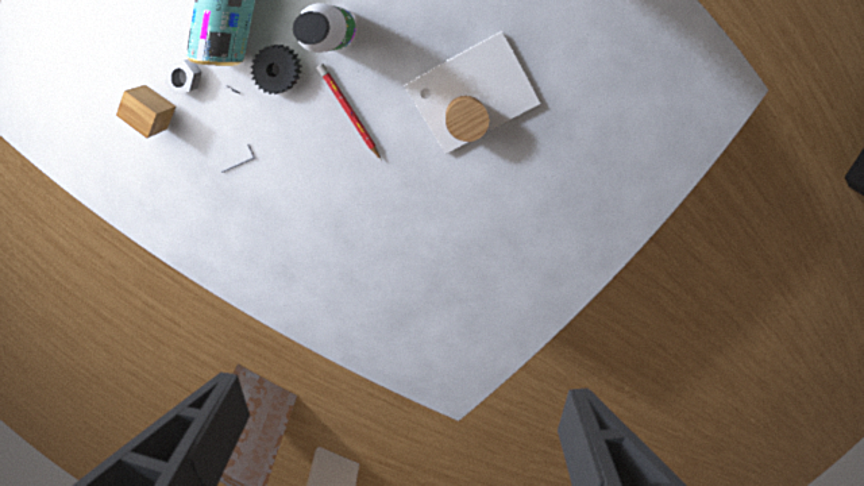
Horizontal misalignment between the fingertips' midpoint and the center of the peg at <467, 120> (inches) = 1.5 in
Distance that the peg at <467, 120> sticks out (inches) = 1.1 in
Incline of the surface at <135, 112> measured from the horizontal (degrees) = 0 deg
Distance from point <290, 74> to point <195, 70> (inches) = 4.9 in
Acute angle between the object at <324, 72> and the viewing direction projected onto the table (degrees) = 33 deg
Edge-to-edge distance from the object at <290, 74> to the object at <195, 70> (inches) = 2.9 in
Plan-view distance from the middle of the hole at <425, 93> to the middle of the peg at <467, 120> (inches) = 1.9 in
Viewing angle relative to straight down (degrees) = 28 deg
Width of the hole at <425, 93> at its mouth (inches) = 0.5 in
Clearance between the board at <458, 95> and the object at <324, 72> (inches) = 2.4 in
